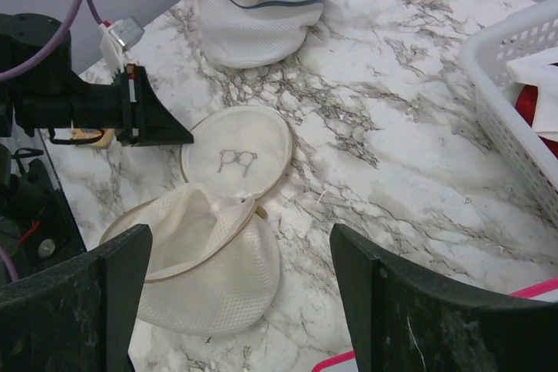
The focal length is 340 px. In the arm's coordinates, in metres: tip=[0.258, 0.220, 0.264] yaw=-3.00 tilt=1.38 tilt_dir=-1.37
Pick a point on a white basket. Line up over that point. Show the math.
White basket: pixel (542, 27)
Going straight down, the gripper lands at: (309, 311)
Error right in the image ≈ 0.266 m
Error up in the image ≈ 0.240 m
Image right, in the arm's axes = (cos(yaw), sin(yaw)) = (cos(-3.00), sin(-3.00)) = (-0.990, -0.141)
Image up, in the arm's axes = (-sin(yaw), cos(yaw)) = (0.141, -0.990)
Move = error right × image right + error up × image up = 0.266 × (-0.990, -0.141) + 0.240 × (0.141, -0.990) = (-0.230, -0.275) m
Goal = tip + move = (0.258, 0.220) + (-0.230, -0.275) = (0.028, -0.055) m
Length of the move = √((-0.230)² + (-0.275)²) = 0.359 m
Lined up to begin with (within 0.02 m)? 0.359 ≥ 0.02, so no
